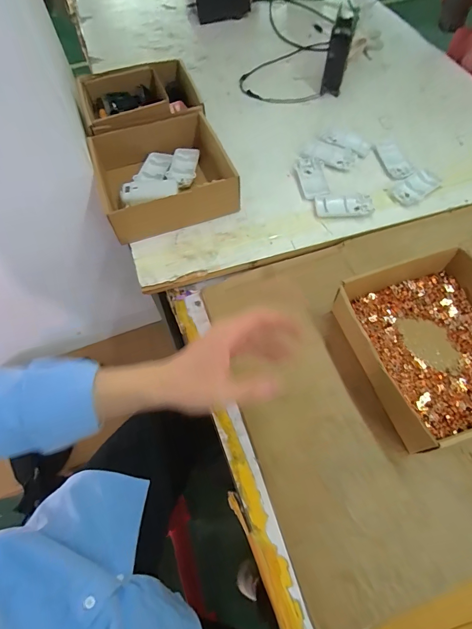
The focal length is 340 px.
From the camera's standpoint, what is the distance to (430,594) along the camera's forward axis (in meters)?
0.329

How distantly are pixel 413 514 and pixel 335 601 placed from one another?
0.379ft

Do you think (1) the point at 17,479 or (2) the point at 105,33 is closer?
(1) the point at 17,479

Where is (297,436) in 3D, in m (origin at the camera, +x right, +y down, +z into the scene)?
(0.074, 0.147, 0.413)

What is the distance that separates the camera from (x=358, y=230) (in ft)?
1.812

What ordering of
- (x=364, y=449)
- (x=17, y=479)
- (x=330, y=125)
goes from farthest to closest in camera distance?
(x=17, y=479) > (x=330, y=125) > (x=364, y=449)

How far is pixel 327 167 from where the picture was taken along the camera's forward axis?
0.617 metres

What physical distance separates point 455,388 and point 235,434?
271 millimetres

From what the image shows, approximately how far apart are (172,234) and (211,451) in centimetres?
39.4

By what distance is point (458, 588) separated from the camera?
33.0 cm

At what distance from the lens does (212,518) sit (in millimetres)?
962

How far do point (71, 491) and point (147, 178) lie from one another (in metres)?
0.507

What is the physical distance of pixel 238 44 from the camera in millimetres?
843

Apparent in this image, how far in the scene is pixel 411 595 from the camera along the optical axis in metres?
0.329

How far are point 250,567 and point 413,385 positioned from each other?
0.741 metres

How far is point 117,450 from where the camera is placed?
59.5 centimetres

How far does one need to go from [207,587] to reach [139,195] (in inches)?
35.54

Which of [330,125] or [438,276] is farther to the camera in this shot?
[330,125]

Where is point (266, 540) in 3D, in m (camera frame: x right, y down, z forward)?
(0.032, 0.244, 0.369)

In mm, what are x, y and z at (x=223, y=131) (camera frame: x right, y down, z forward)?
(-27, -384, 718)

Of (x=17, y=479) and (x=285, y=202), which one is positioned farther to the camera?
(x=17, y=479)

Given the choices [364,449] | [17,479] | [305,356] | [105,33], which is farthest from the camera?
[105,33]

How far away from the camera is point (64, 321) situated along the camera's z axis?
761mm
